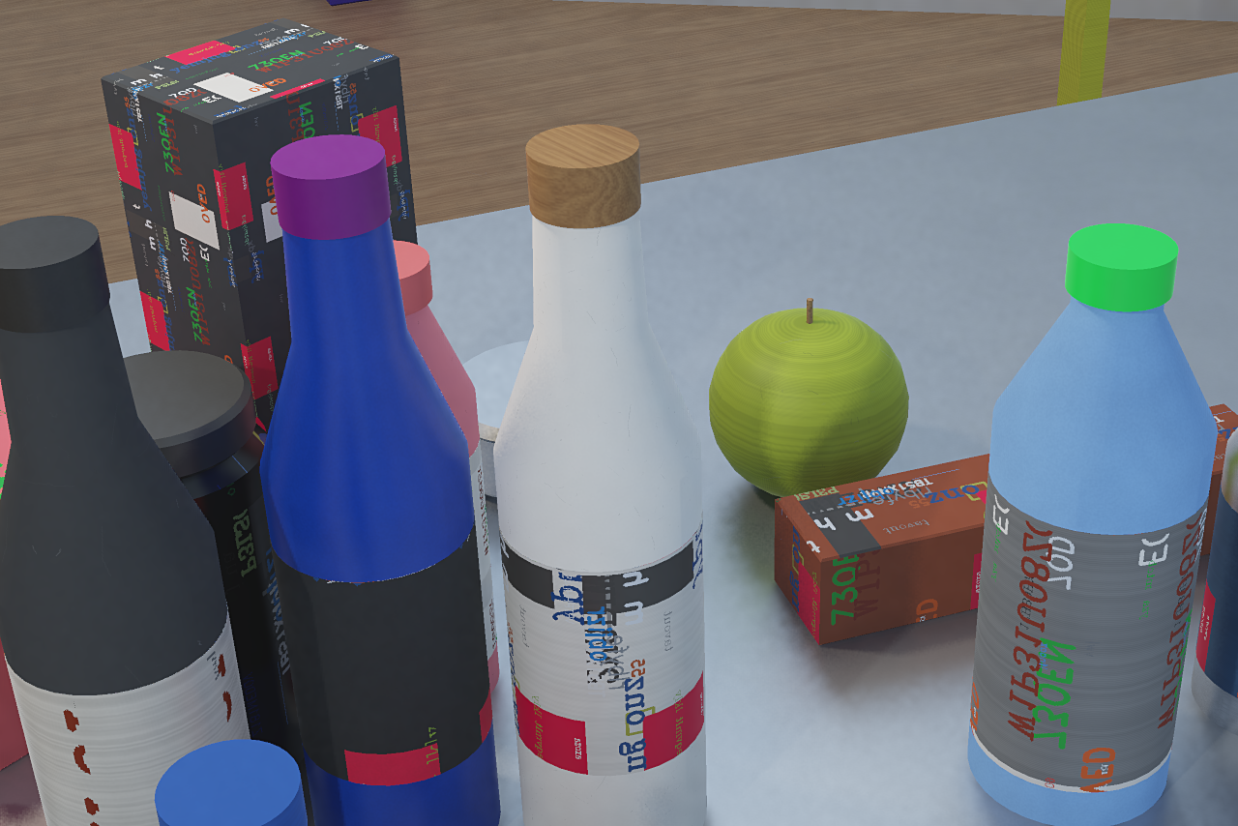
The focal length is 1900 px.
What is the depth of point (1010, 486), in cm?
55.7
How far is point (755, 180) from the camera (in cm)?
104.4
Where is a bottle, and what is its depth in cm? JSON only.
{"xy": [1091, 545], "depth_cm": 54.7}
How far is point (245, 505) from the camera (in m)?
0.574
